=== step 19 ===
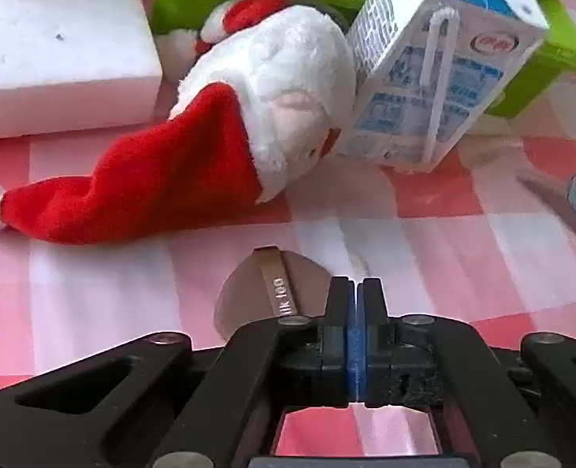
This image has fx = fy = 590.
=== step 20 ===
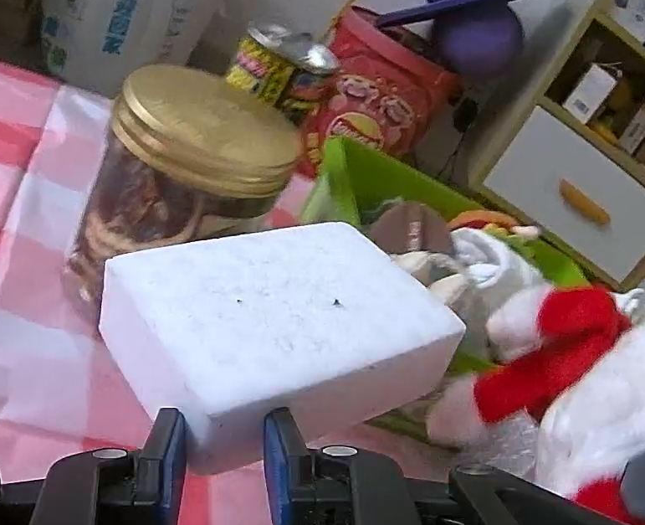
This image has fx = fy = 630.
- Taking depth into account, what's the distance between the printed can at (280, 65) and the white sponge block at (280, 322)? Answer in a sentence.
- The distance separating the printed can at (280, 65) and the white sponge block at (280, 322) is roughly 19.0 cm.
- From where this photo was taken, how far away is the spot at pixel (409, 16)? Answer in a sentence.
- The camera is separated from the spot at pixel (409, 16) by 101.3 cm.
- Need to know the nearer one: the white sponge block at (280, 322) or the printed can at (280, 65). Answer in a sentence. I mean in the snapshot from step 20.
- Between the printed can at (280, 65) and the white sponge block at (280, 322), the nearer to the camera turns out to be the white sponge block.
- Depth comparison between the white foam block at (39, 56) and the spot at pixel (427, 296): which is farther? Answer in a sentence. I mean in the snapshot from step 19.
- Depth comparison of the white foam block at (39, 56) and the spot at pixel (427, 296): the farther is the spot at pixel (427, 296).
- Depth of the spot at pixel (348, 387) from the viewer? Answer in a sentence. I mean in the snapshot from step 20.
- Judging by eye, the spot at pixel (348, 387) is 15.5 cm from the camera.
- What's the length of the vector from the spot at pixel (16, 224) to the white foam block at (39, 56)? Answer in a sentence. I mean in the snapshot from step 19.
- The spot at pixel (16, 224) and the white foam block at (39, 56) sit about 6.6 cm from each other.
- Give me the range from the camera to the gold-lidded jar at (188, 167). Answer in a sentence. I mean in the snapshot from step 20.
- The image puts the gold-lidded jar at (188, 167) at a depth of 23.1 cm.
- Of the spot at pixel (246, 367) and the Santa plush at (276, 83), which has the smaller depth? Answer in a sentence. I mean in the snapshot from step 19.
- Of the Santa plush at (276, 83) and the spot at pixel (246, 367), the one nearer the lens is the spot at pixel (246, 367).
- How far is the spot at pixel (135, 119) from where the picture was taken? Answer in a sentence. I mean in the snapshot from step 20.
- The distance between the camera and the spot at pixel (135, 119) comes out to 22.9 cm.
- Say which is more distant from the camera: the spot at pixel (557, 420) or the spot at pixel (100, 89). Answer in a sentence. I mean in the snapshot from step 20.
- Between the spot at pixel (557, 420) and the spot at pixel (100, 89), the object deeper in the scene is the spot at pixel (100, 89).
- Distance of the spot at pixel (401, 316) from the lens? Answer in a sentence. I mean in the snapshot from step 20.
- In camera coordinates, the spot at pixel (401, 316) has a depth of 17.3 cm.
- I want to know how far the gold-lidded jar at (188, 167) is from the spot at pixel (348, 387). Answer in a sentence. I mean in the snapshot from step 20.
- The estimated distance from the spot at pixel (348, 387) to the gold-lidded jar at (188, 167) is 11.7 cm.
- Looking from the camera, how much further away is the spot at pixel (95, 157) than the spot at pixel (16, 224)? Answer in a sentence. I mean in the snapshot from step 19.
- Seen from the camera, the spot at pixel (95, 157) lies further off than the spot at pixel (16, 224) by about 4.0 cm.
